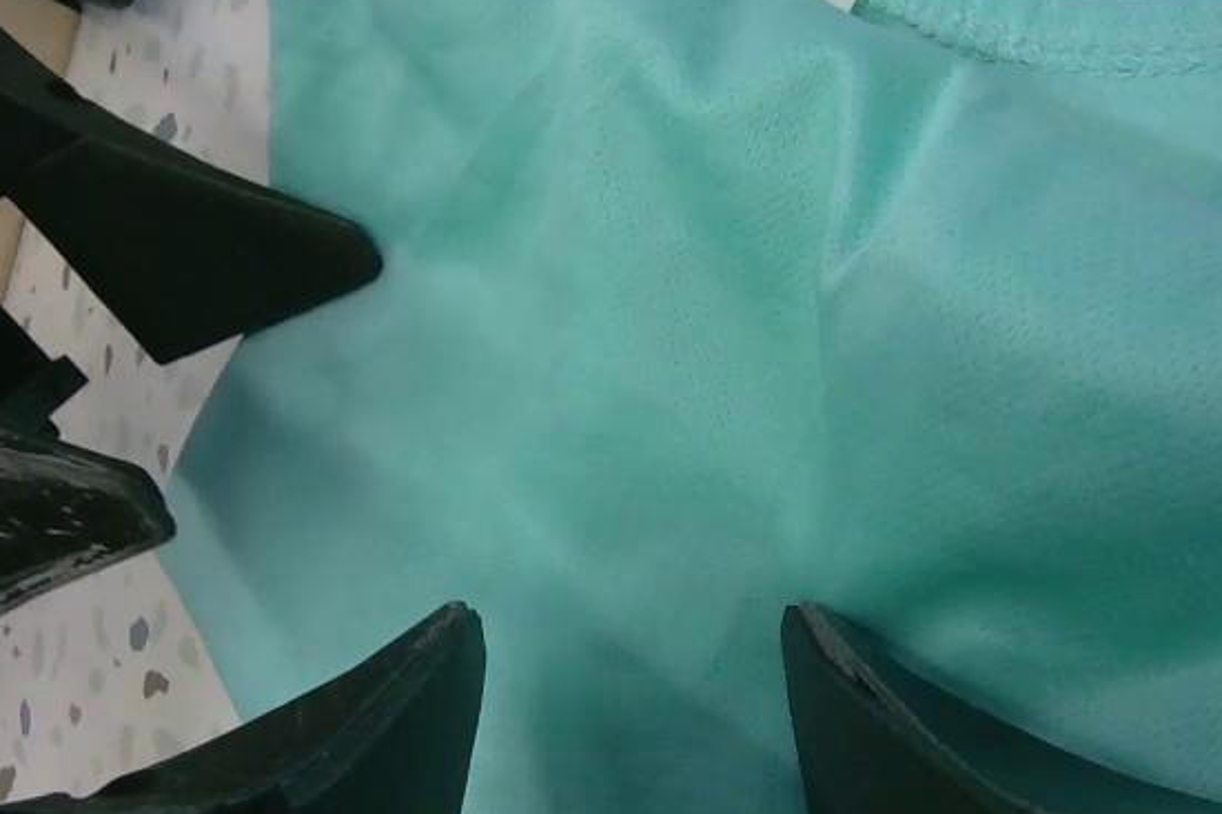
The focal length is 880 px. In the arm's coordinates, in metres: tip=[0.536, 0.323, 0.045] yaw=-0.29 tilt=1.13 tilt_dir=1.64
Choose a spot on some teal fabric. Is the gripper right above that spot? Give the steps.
Teal fabric: pixel (781, 298)
Where the gripper would land: (671, 623)
Offset right in the picture ≈ 0.024 m
Offset up in the picture ≈ 0.055 m
Picture right, in the arm's axes = (cos(yaw), sin(yaw)) = (cos(-0.29), sin(-0.29)) = (0.958, -0.286)
Picture up, in the arm's axes = (-sin(yaw), cos(yaw)) = (0.286, 0.958)
Move = offset right * picture right + offset up * picture up = 0.024 * (0.958, -0.286) + 0.055 * (0.286, 0.958) = (0.039, 0.046) m
New position = tip + move = (0.536, 0.323) + (0.039, 0.046) = (0.575, 0.369) m
Distance to move = sqrt(0.039^2 + 0.046^2) = 0.060 m
Lined up (within 0.02 m)? 0.060 >= 0.02, so no
